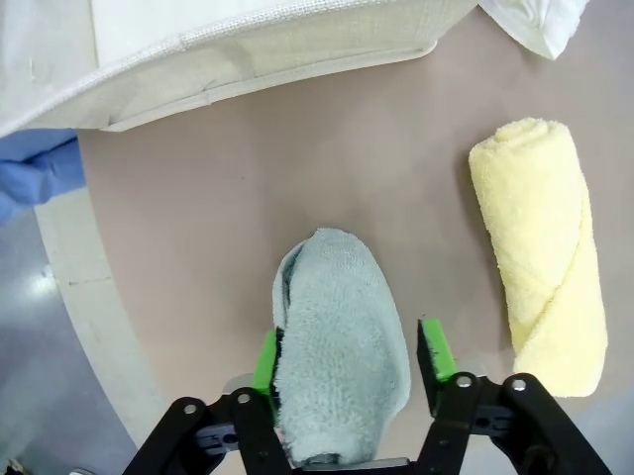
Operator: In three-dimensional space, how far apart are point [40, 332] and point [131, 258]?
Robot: 173.4cm
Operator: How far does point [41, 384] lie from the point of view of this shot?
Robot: 152.9cm
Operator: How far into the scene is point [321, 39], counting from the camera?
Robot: 15.7cm
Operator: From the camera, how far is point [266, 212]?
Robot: 27.5cm
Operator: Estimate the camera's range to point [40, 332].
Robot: 141.3cm
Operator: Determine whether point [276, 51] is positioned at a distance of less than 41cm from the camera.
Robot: yep
